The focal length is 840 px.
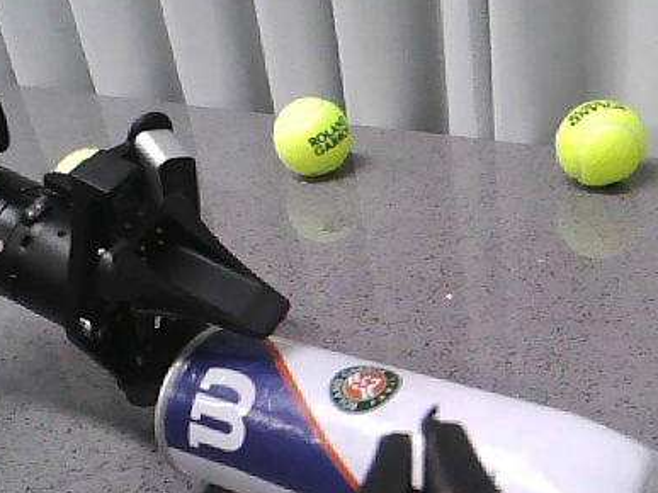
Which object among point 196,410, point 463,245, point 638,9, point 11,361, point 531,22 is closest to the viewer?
point 196,410

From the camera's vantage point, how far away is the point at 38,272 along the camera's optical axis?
0.400 meters

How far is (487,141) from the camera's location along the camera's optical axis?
775 millimetres

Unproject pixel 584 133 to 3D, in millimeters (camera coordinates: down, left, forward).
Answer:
(-87, -195, 628)

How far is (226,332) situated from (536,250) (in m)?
0.263

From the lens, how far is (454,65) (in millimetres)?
772

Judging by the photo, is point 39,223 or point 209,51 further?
point 209,51

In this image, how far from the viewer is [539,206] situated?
25.13 inches

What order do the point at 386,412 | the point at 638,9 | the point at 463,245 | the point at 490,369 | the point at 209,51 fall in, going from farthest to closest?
the point at 209,51 > the point at 638,9 > the point at 463,245 > the point at 490,369 > the point at 386,412

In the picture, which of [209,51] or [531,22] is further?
[209,51]

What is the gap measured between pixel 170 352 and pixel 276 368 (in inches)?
2.56

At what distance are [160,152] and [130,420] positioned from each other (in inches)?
6.26

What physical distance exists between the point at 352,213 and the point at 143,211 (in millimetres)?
295

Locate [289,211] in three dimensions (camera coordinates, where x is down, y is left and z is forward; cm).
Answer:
(-2.9, 3.2, 69.3)

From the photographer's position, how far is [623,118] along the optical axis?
628 mm

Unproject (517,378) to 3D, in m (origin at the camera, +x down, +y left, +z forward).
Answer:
(0.073, -0.104, 0.455)

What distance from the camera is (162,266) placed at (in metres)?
0.388

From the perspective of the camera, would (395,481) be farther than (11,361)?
No

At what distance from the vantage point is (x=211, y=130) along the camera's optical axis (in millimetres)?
900

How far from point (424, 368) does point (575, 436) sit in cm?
17.7

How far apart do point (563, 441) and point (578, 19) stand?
1.643ft

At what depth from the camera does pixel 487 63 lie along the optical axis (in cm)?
75.3

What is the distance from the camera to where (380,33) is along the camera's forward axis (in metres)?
0.800
